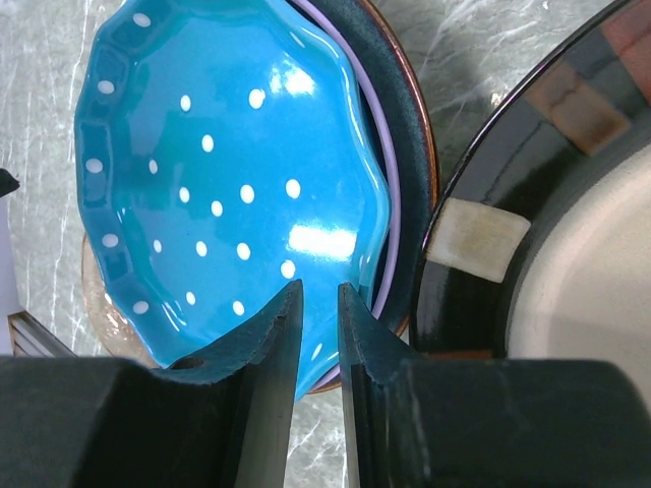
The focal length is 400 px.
To get the teal plate located at (231, 182) over to the dark plate located at (577, 117), would it have to go right or left in the image?
A: right
B: left
Answer:
A
Looking at the dark plate located at (577, 117), would the teal plate located at (231, 182) have to come closer to the camera or go farther from it to end up there?
A: closer
B: farther
Answer:
A
